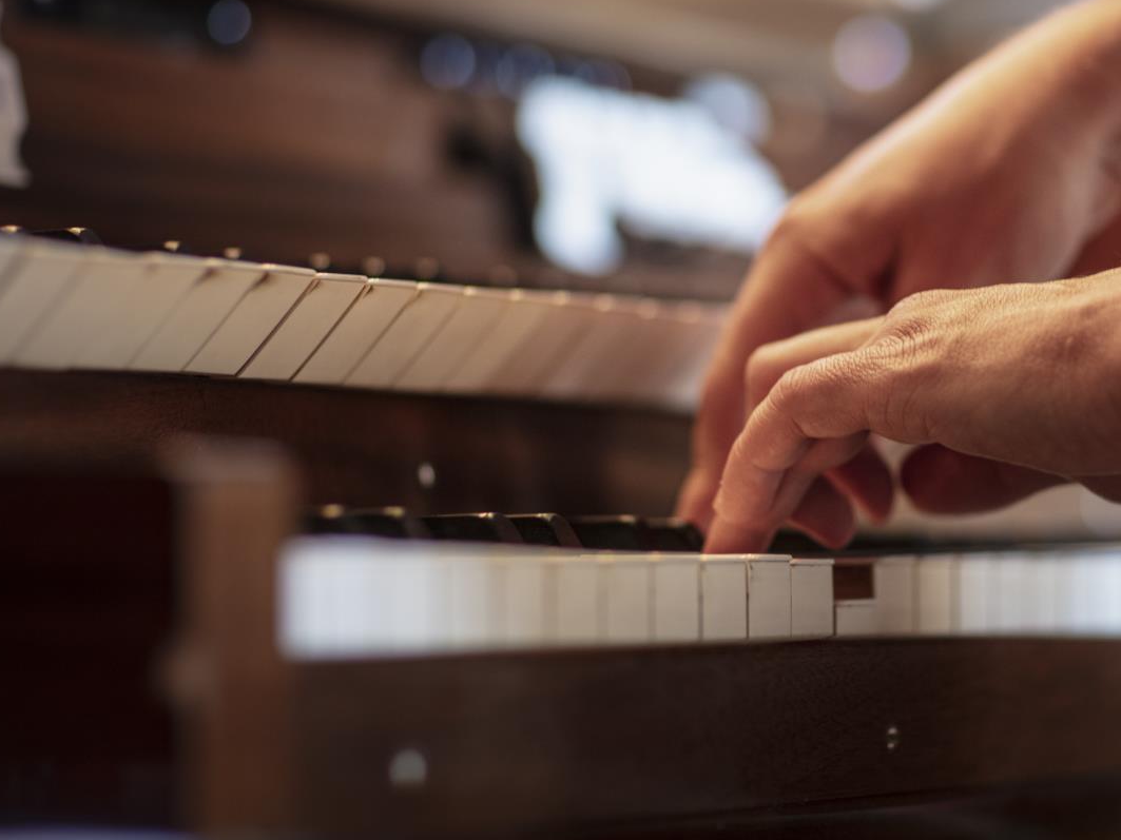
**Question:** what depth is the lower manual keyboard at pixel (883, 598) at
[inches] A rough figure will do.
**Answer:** Maybe 30 inches.

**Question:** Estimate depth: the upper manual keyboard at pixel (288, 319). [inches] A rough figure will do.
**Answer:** Depth: 30 inches.

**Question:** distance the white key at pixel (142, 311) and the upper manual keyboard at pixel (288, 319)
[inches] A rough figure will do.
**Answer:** The distance is about 2 inches.

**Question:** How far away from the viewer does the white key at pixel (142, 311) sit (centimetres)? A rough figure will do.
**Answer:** That's 72 centimetres.

